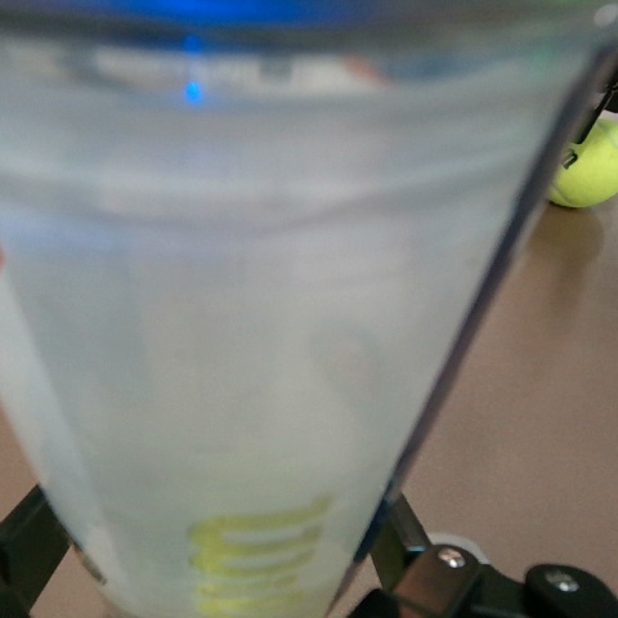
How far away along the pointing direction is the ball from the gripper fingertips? roughly 0.220 m
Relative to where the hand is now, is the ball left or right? right
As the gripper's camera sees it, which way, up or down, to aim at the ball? up
